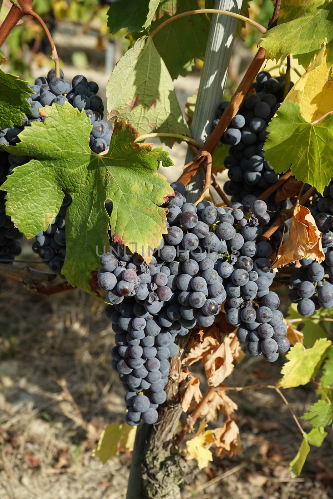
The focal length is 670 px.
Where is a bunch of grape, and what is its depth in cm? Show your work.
Location: (182, 288)
Edge pixels: (119, 375), (247, 198)
Span in the image = √((247 - 119)² + (375 - 198)²) = 218 px
Physical span ≈ 19.2 cm
Depth = focal length · physical span / span in the image = 670 · 19.2 / 218 = 59.0 cm
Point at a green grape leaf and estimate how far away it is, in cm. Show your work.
Location: (145, 92)
Edge pixels: (126, 52), (170, 146)
Span in the image = √((170 - 126)² + (146 - 52)²) = 104 px
Physical span ≈ 9.9 cm
Depth = focal length · physical span / span in the image = 670 · 9.9 / 104 = 63.8 cm
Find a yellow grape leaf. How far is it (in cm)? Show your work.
Location: (301, 239)
Edge pixels: (293, 261), (309, 209)
Span in the image = √((309 - 293)² + (261 - 209)²) = 54 px
Physical span ≈ 4.7 cm
Depth = focal length · physical span / span in the image = 670 · 4.7 / 54 = 58.3 cm
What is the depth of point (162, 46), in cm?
72.4
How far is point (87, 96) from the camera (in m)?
0.618
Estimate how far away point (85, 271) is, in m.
0.595
